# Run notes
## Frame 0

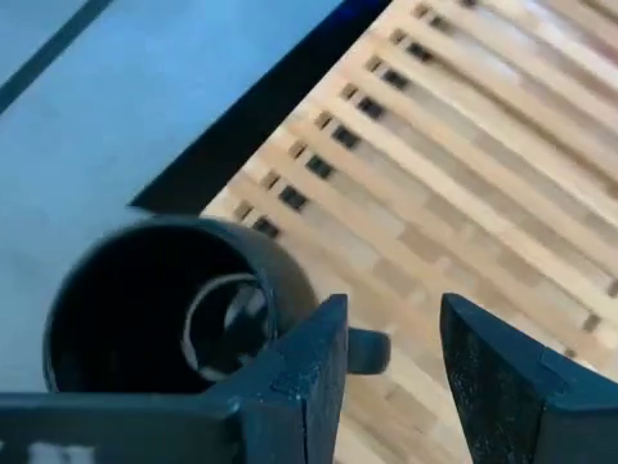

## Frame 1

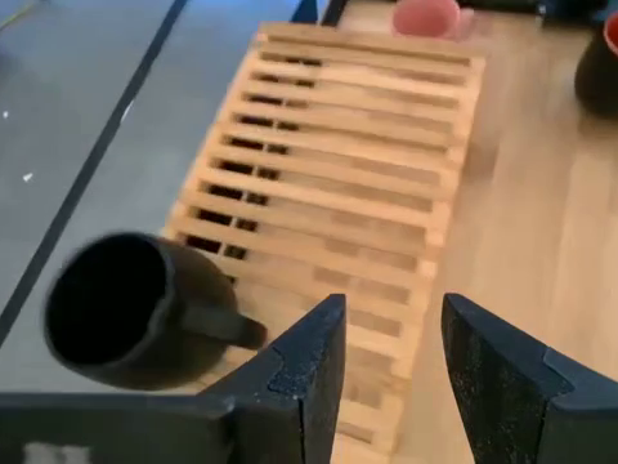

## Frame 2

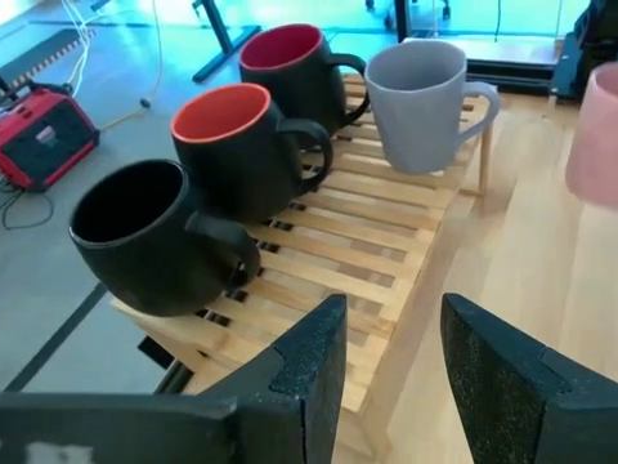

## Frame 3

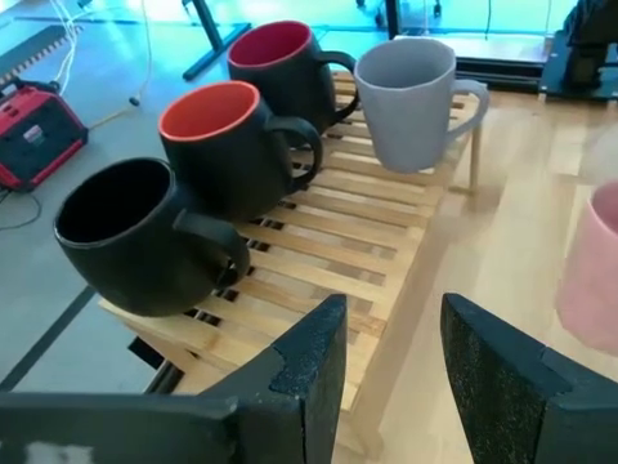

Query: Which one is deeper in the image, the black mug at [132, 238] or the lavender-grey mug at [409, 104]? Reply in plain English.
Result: The lavender-grey mug.
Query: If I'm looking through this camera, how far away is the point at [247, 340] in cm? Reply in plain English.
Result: 33.8 centimetres, roughly.
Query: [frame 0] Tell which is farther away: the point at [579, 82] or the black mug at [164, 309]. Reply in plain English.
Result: That's the point at [579, 82].
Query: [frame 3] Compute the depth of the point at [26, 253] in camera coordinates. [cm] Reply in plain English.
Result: Around 211.7 centimetres.
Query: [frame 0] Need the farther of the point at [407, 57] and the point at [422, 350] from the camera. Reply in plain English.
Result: The farther one is the point at [407, 57].
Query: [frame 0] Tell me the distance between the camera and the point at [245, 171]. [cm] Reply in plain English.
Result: Depth: 27.9 centimetres.
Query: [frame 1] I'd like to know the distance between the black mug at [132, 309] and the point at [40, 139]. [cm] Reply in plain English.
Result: roughly 206.6 centimetres
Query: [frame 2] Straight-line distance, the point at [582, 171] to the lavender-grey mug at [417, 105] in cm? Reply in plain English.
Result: About 16.5 centimetres apart.
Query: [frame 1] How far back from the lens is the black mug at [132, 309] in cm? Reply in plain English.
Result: 32.1 centimetres, roughly.
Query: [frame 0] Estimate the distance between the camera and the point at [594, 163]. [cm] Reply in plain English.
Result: The depth is 25.6 centimetres.
